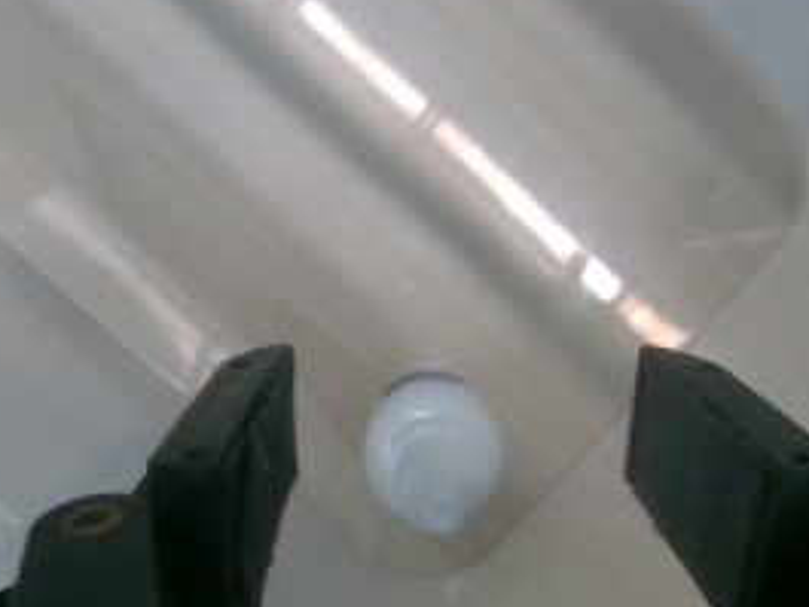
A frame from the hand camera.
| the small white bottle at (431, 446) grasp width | 32 mm |
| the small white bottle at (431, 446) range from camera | 141 mm |
